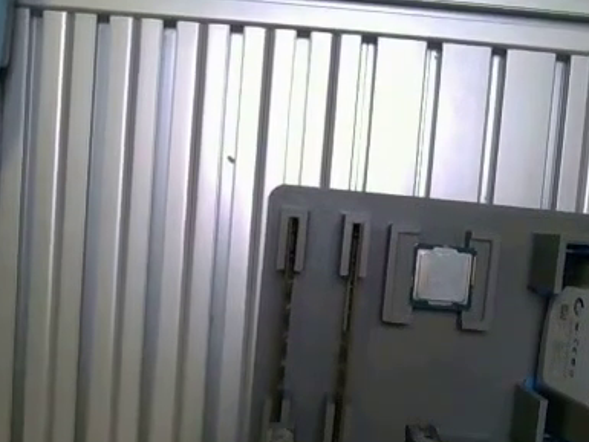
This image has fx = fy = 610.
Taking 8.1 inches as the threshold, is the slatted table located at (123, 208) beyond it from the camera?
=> Yes.
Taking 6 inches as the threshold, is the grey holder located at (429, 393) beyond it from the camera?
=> Yes.
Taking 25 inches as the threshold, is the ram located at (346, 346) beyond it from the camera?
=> No.
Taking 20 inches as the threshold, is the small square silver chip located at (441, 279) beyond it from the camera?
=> No.
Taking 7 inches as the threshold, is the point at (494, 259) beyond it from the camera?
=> Yes.
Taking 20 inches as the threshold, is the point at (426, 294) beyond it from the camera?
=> No.
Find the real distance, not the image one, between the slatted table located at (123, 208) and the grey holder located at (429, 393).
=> About 8.5 inches.
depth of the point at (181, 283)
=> About 14.5 inches.
